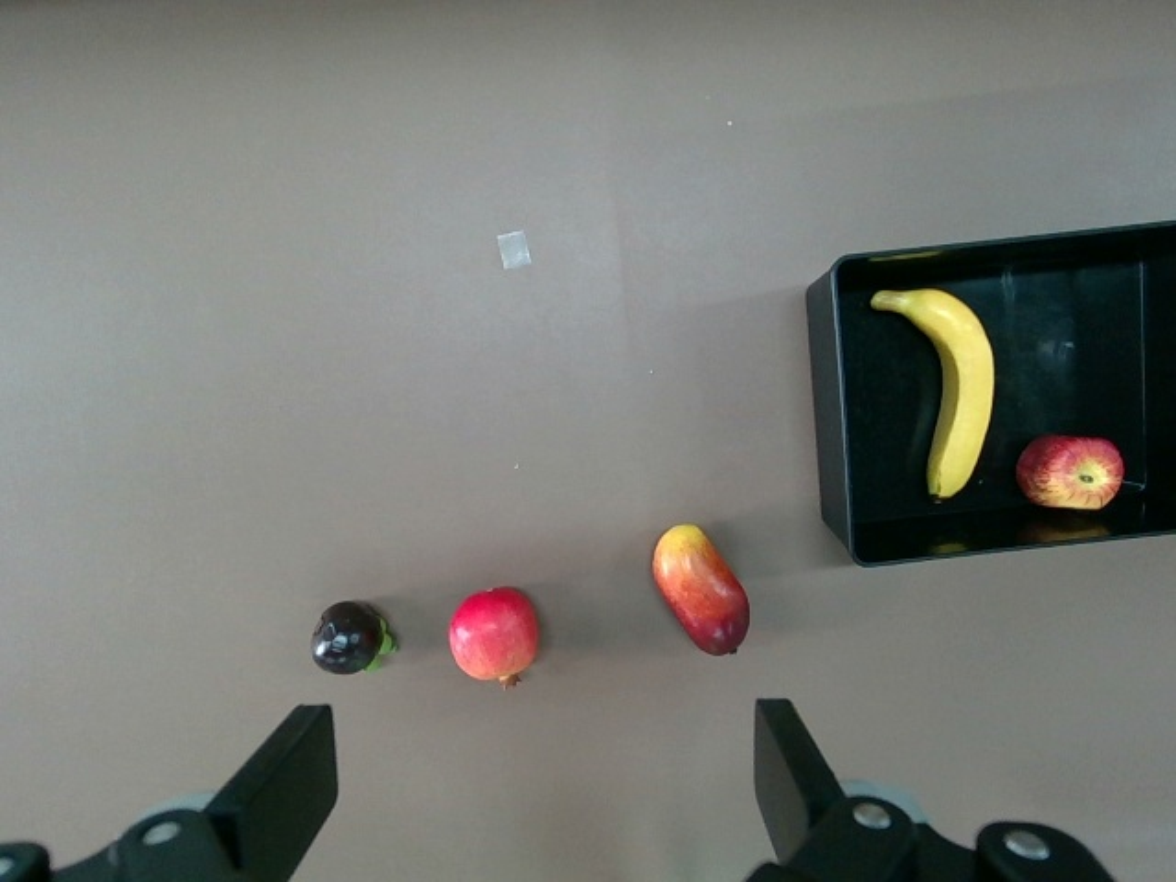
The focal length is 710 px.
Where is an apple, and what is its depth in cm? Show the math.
Pixel: (1070, 471)
Edge pixels: (1066, 510), (1072, 436)
Size in the image = √((1072 − 1066)² + (510 − 436)²) = 74 px
True size ≈ 6.2 cm
Distance = focal length × true size / size in the image = 710 × 6.2 / 74 = 59.5 cm
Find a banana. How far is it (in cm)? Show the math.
Pixel: (956, 377)
Edge pixels: (920, 290), (975, 467)
Size in the image = √((975 − 920)² + (467 − 290)²) = 185 px
True size ≈ 16.0 cm
Distance = focal length × true size / size in the image = 710 × 16.0 / 185 = 61.4 cm
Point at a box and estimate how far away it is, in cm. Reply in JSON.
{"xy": [827, 423], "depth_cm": 59.9}
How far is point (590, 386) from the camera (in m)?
0.638
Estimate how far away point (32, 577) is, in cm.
65.8
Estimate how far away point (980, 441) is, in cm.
60.8
